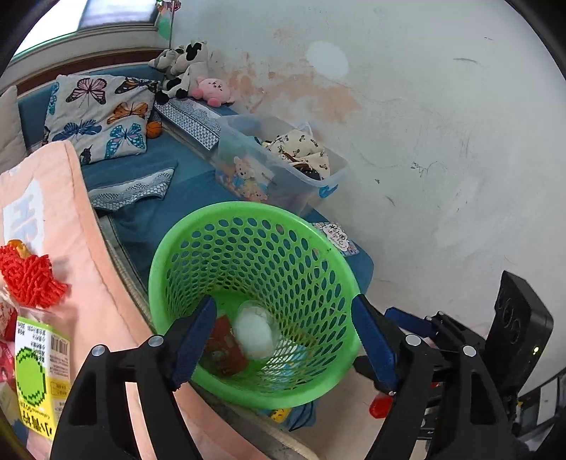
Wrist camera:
If I'm looking through this camera, how far away is the surface at column 400, row 350? Answer in cm. Roughly is fine.
7 cm.
Where in the image can you see a green basket? It may not be in the frame, in which case answer "None".
column 248, row 241
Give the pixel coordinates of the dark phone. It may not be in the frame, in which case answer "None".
None
